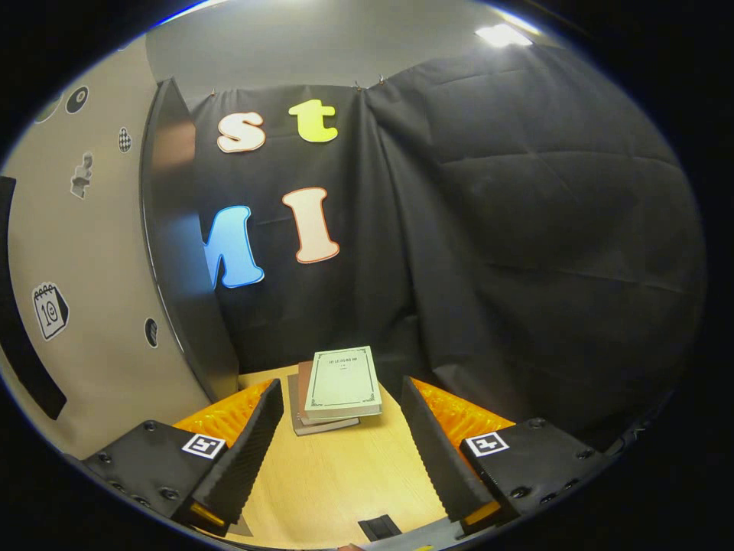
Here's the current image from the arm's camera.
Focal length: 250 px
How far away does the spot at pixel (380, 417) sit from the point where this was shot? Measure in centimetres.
Approx. 51.2 centimetres
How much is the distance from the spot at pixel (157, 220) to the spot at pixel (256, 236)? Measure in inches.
Approx. 19.4 inches
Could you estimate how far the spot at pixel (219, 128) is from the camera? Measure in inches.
Approx. 25.1 inches
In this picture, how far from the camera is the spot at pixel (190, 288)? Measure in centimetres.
Approx. 38.3 centimetres
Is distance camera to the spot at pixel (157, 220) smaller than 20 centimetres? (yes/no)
No
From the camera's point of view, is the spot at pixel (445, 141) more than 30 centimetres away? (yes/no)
Yes
